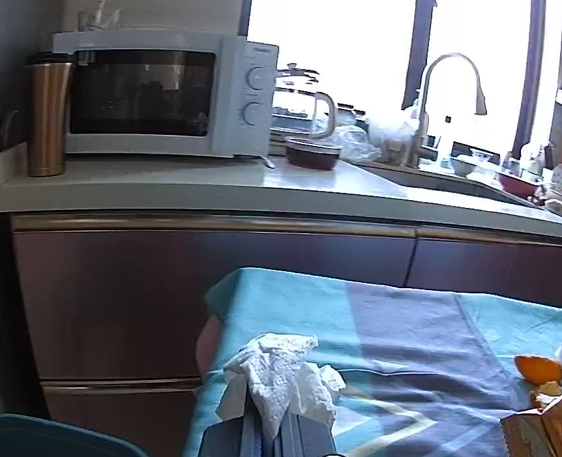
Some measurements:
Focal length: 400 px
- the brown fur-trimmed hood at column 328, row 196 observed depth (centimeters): not found
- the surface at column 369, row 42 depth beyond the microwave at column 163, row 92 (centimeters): 61
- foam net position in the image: not in this picture
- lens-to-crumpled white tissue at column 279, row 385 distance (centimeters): 11
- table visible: yes
